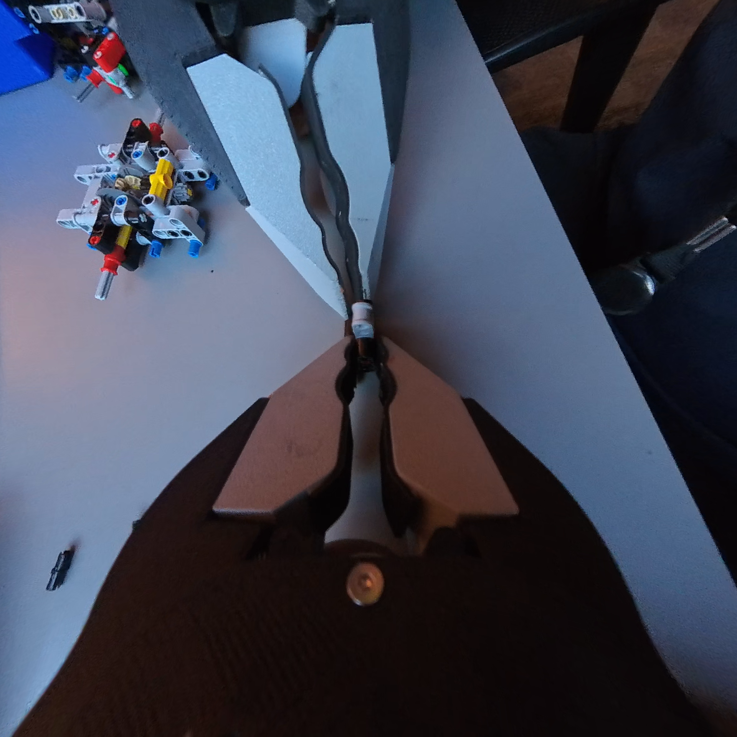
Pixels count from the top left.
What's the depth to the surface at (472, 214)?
Roughly 16.4 cm
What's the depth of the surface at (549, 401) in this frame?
Roughly 13.8 cm
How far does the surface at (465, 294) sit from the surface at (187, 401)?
Roughly 15.4 cm
